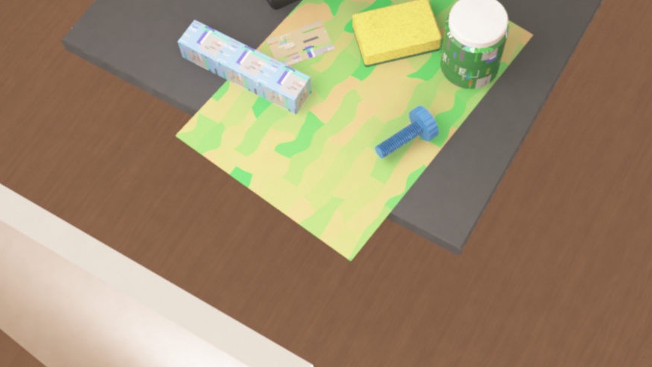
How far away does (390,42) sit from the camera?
51.94 inches

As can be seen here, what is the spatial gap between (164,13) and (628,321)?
132.6cm

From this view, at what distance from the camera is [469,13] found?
1.234 metres

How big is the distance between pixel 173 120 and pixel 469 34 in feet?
4.318

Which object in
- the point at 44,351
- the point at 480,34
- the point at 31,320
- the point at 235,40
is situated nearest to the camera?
the point at 31,320

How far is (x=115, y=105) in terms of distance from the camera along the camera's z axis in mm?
2426

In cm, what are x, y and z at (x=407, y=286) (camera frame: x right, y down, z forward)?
(19.2, 24.1, 219.6)

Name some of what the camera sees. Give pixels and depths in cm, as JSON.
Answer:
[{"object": "jar", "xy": [474, 41], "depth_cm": 121.7}, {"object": "bolt", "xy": [416, 127], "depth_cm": 126.2}, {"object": "sponge", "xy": [396, 32], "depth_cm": 132.6}, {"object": "box", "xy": [245, 67], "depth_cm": 129.9}]

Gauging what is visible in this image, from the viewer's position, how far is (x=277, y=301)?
7.185ft

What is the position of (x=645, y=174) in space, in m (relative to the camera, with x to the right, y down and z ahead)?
(0.785, -0.021, 2.299)

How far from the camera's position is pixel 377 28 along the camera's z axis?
1.330 m

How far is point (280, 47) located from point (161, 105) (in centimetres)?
112.2

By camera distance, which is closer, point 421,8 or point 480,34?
point 480,34

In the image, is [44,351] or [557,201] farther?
[557,201]

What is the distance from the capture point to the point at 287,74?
4.239 feet

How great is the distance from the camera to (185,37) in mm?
1322

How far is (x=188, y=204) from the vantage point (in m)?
2.301

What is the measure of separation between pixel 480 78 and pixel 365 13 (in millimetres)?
192
